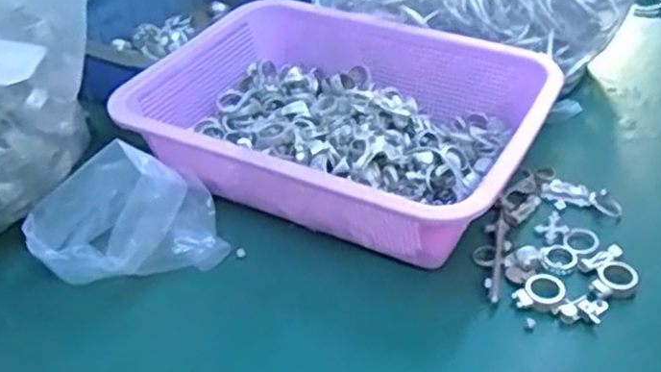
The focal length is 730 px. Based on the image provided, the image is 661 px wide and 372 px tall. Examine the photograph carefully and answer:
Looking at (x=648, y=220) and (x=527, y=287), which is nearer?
(x=527, y=287)

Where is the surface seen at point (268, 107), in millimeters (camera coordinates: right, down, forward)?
(-53, -67, 624)

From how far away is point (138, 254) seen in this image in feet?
1.614

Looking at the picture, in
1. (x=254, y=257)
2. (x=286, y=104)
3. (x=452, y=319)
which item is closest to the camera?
(x=452, y=319)

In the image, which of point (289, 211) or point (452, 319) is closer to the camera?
point (452, 319)

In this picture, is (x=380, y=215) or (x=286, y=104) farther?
(x=286, y=104)

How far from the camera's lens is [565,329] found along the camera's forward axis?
46.5 centimetres

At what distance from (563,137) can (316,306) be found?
10.85 inches

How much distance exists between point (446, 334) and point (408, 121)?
190mm

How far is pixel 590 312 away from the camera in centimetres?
46.6

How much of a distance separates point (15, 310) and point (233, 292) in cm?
14.2

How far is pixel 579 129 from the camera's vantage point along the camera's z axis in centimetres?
63.3

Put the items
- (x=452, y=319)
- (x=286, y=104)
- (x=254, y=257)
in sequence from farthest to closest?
(x=286, y=104) → (x=254, y=257) → (x=452, y=319)

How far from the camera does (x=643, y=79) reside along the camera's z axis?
68.9 cm

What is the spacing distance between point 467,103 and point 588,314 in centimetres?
22.1

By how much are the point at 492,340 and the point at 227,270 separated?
0.189 meters

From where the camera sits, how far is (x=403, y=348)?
1.512 ft

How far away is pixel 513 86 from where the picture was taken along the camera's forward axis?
0.589 meters

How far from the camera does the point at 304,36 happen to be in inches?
26.33

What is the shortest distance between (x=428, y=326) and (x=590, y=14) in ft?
1.235

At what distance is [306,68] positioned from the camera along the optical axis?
67.2 centimetres

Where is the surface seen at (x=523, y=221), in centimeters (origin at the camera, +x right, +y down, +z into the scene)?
(14.4, 2.7, 54.2)

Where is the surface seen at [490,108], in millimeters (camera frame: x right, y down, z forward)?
(133, -65, 605)
